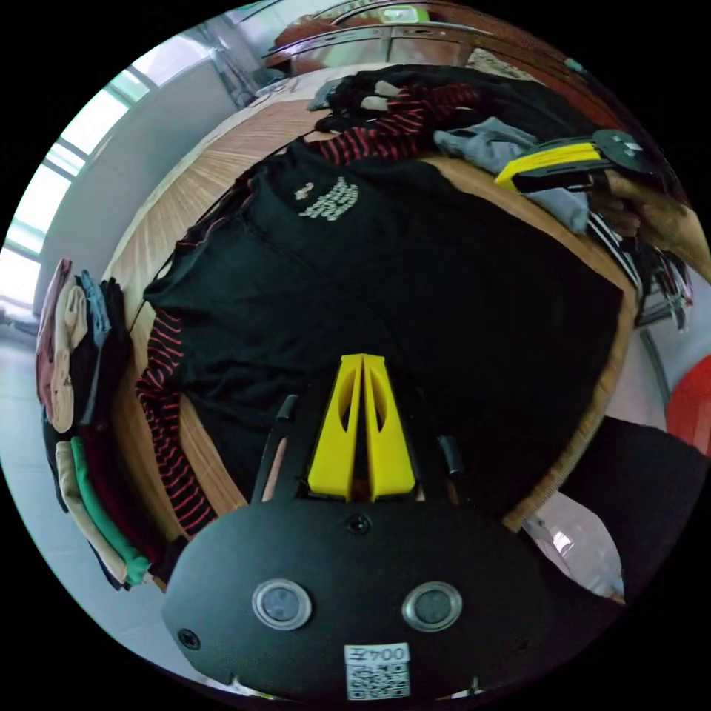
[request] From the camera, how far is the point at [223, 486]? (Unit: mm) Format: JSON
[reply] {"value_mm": 229}
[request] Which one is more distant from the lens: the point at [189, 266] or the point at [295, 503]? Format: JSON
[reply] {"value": "point at [189, 266]"}
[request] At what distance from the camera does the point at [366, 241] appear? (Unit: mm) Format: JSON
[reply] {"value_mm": 225}
